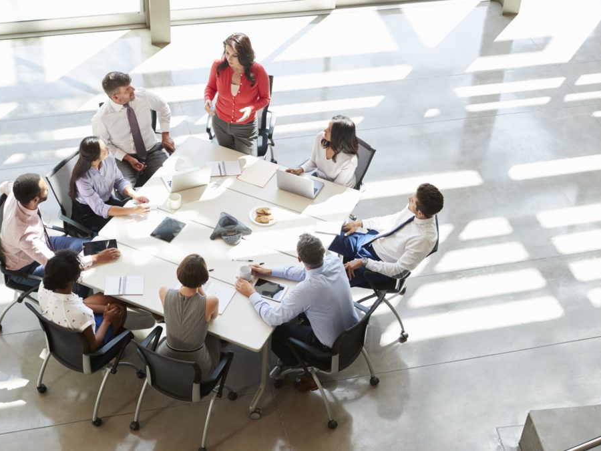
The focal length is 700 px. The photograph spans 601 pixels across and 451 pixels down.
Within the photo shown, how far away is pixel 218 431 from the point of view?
4.70 meters

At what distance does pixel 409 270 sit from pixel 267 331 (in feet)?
3.88

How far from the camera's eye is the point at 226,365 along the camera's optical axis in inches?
172

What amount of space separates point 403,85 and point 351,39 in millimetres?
1063

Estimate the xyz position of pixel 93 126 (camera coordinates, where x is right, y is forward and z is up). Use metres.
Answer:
(-1.68, 5.70, 0.80)

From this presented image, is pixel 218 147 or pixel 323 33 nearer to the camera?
pixel 218 147

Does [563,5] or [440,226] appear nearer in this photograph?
[440,226]

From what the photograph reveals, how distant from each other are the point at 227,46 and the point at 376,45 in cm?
321

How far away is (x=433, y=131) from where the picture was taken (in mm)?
7298

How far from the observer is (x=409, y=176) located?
22.2 feet

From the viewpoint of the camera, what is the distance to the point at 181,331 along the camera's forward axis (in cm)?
422

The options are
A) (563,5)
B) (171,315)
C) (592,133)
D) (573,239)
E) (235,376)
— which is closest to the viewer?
(171,315)

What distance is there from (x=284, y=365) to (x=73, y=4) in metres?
5.36

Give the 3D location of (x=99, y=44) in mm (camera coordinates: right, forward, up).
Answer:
(-2306, 8054, 2072)

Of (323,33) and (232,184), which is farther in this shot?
(323,33)

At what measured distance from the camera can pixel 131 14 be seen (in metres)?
8.30

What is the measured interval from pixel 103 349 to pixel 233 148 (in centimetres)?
244

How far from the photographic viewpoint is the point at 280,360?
4.89m

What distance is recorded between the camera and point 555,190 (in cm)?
670

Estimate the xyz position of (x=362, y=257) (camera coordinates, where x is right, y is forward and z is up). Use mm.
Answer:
(462, 5213, -237)

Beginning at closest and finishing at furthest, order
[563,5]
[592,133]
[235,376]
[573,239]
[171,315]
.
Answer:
1. [171,315]
2. [235,376]
3. [573,239]
4. [592,133]
5. [563,5]

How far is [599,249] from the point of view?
242 inches

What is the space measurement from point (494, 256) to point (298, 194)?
6.12 feet
